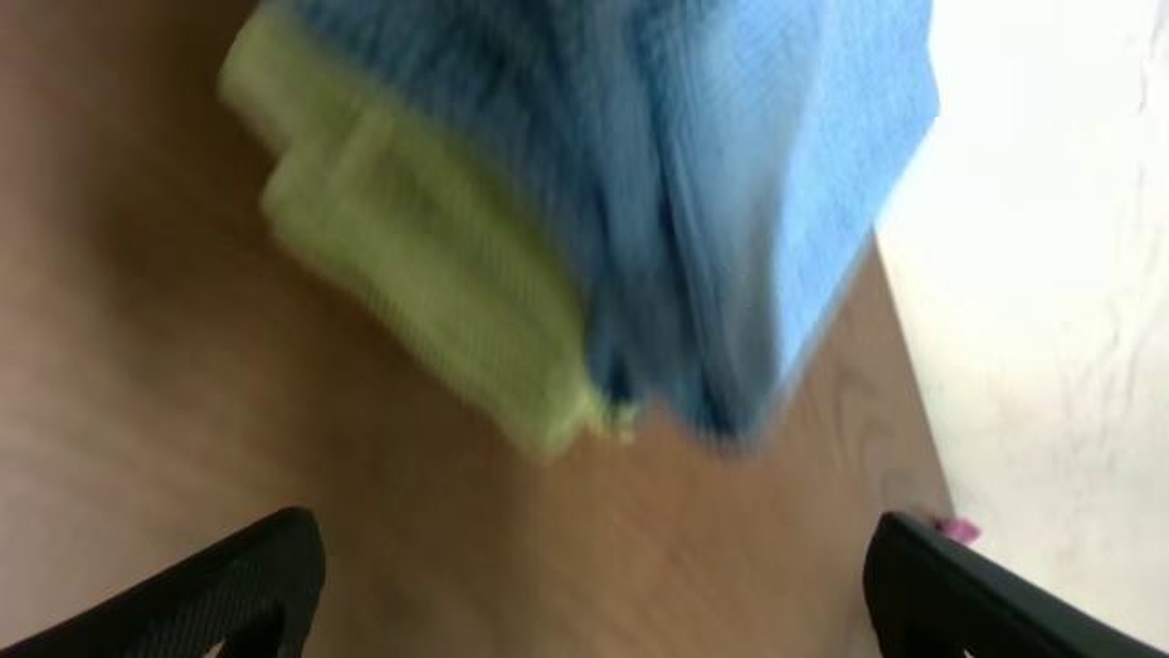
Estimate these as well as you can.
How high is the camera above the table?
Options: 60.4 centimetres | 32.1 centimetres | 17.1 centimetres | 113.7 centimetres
17.1 centimetres
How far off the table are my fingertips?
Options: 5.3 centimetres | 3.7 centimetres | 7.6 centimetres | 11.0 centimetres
11.0 centimetres
